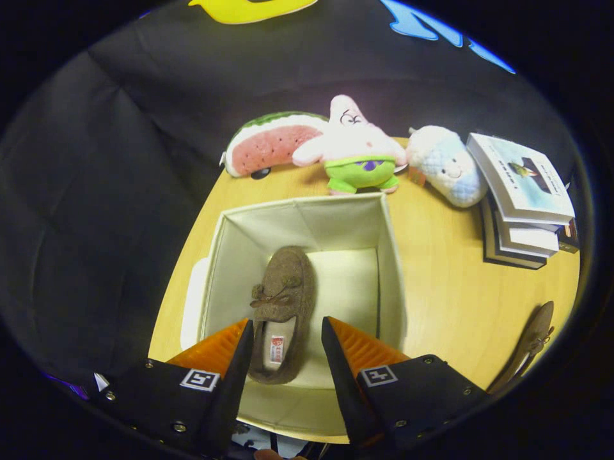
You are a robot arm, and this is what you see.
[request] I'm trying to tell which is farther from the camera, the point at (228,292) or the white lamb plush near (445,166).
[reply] The white lamb plush near (445,166)
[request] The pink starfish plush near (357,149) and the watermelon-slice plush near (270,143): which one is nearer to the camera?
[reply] The pink starfish plush
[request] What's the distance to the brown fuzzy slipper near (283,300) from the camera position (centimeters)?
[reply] 25.5cm
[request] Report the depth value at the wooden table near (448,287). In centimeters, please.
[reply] 27.5cm
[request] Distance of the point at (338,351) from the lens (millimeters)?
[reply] 98mm
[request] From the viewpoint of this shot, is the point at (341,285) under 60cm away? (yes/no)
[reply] Yes
